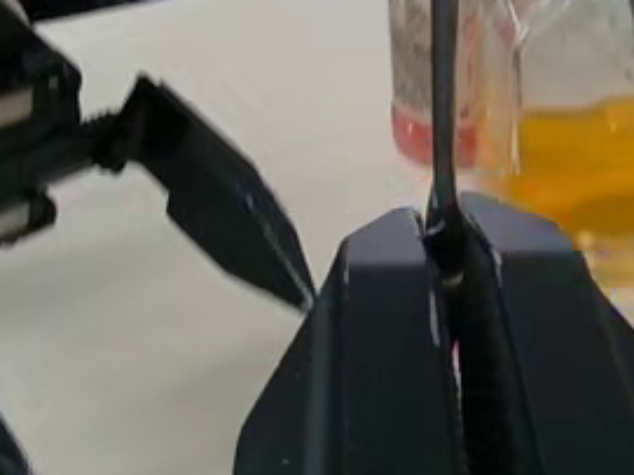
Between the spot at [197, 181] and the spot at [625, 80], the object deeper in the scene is the spot at [625, 80].
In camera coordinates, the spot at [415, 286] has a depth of 7 centimetres.
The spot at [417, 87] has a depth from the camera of 42 centimetres.
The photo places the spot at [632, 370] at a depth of 7 centimetres.
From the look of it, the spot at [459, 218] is 9 centimetres from the camera.
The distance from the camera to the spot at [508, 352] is 7 centimetres.
